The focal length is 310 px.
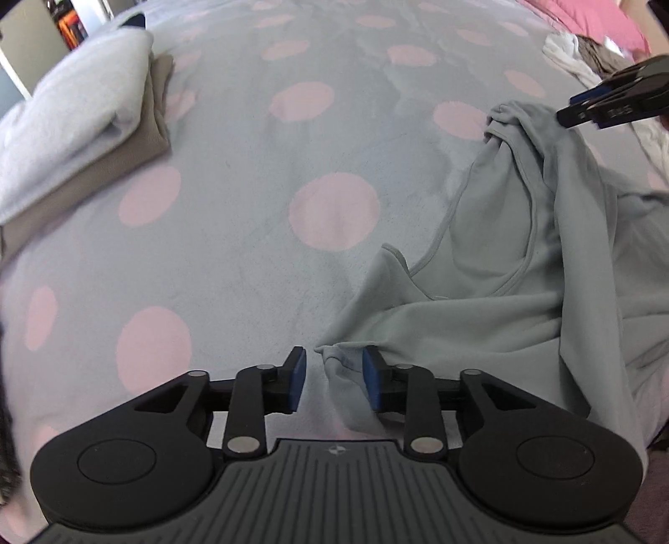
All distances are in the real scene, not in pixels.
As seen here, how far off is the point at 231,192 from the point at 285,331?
12.7 centimetres

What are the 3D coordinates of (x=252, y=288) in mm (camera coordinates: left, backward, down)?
(58, -215, 8)

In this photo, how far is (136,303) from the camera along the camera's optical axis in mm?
216

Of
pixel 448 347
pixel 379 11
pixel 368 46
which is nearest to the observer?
pixel 448 347

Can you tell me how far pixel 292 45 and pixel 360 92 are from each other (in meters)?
0.175

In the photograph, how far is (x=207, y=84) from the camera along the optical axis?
12.81 inches

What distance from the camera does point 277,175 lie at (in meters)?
0.246

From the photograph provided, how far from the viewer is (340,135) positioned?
26.1 centimetres

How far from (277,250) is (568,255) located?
213mm

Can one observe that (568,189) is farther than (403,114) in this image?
No

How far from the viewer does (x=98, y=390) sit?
0.625 feet

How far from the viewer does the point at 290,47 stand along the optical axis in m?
0.351

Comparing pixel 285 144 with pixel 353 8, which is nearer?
pixel 285 144

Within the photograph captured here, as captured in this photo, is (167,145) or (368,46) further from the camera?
(368,46)

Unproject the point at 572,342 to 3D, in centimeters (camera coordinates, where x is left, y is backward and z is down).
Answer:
(-15.1, -15.3, 4.1)

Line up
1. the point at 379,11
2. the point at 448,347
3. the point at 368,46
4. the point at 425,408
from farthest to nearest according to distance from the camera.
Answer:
the point at 379,11
the point at 368,46
the point at 448,347
the point at 425,408

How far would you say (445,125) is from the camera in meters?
0.269

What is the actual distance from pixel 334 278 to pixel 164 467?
17.5 cm

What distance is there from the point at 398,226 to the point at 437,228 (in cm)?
3.1

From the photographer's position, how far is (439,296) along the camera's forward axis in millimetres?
189

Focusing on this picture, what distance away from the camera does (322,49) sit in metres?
0.343

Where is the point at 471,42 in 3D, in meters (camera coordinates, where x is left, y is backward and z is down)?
(-0.223, -0.366, -0.384)

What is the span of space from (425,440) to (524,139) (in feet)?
0.963
